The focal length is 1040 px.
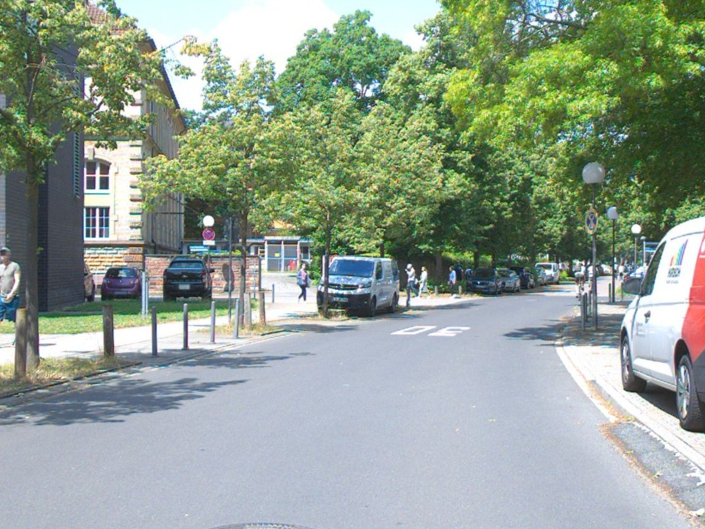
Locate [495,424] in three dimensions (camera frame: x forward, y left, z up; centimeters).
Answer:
(988, -135, -144)

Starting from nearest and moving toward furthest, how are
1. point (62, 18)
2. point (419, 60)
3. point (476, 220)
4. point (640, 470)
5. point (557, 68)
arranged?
1. point (640, 470)
2. point (62, 18)
3. point (557, 68)
4. point (419, 60)
5. point (476, 220)

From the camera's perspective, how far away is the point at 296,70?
219ft

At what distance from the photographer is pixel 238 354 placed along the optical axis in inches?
739

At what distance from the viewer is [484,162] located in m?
57.9

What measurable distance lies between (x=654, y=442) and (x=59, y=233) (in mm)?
29432

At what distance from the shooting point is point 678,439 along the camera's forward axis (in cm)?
833

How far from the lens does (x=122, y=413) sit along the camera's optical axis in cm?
1064

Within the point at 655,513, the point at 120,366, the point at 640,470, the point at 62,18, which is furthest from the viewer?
the point at 120,366

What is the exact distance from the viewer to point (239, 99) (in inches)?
943

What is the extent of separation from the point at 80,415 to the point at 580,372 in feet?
25.3

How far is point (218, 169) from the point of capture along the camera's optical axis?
79.0 ft

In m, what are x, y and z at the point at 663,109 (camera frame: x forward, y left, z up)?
(21.44, -6.41, 3.05)

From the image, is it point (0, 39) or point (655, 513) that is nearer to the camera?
point (655, 513)

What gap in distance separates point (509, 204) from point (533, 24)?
41.8 m

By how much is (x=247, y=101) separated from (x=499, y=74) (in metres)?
5.75

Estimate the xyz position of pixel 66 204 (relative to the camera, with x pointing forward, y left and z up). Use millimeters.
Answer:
(36516, 10027, 1993)

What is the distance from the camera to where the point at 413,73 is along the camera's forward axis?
185 ft

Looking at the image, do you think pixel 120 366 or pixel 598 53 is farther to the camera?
pixel 598 53

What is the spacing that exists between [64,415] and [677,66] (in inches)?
535

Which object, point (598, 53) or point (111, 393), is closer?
point (111, 393)

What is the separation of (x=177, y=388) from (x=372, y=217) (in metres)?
24.6

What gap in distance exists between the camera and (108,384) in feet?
44.6
